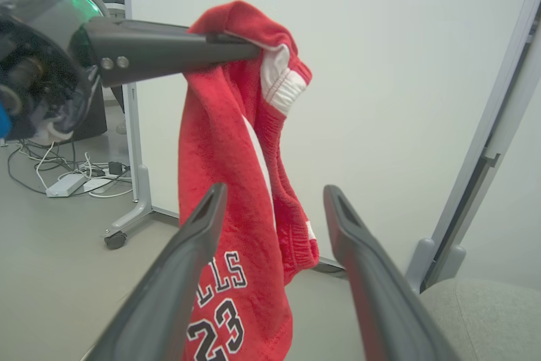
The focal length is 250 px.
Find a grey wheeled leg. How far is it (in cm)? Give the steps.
Position in the image: (115, 237)
Edges: (113, 248), (149, 181)
Size in pixels = sqrt((149 - 113)^2 + (248 - 181)^2) = 76 px
Real size: about 26.2 cm
Depth = focal length * real size / size in pixels = 250 * 26.2 / 76 = 86.2 cm
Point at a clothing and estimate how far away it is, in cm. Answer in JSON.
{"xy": [244, 93], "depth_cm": 13.6}
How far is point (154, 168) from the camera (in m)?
0.892
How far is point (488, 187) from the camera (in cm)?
58.4
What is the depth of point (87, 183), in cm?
118.8
